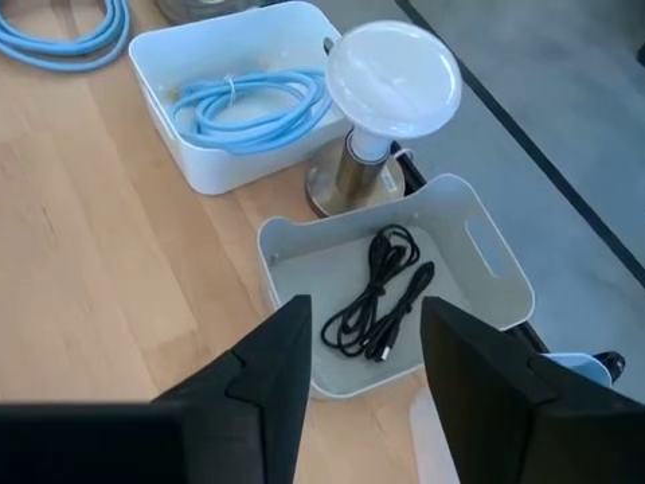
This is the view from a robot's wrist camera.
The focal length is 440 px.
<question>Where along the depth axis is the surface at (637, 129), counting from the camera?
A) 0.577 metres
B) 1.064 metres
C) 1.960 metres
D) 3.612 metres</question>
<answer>C</answer>
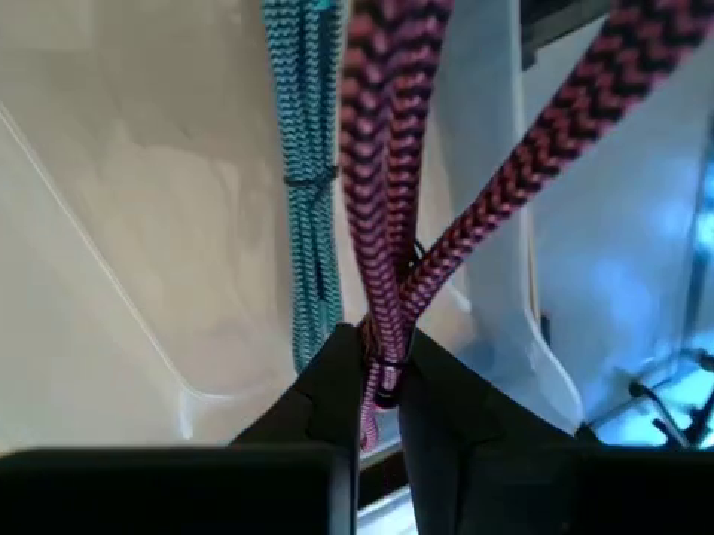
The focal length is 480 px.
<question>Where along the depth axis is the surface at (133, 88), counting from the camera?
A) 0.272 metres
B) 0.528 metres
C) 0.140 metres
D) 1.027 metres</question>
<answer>C</answer>
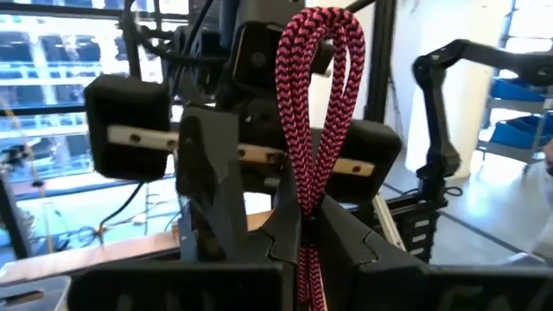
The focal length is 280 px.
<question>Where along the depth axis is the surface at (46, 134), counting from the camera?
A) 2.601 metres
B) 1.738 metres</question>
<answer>A</answer>
